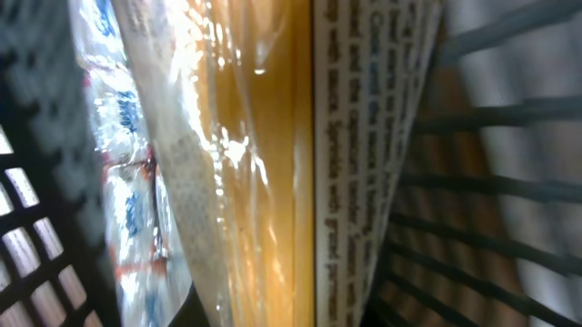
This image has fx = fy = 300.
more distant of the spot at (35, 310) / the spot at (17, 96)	the spot at (17, 96)
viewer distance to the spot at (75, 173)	21 cm
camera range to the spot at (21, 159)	19 cm
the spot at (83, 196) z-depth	21 cm
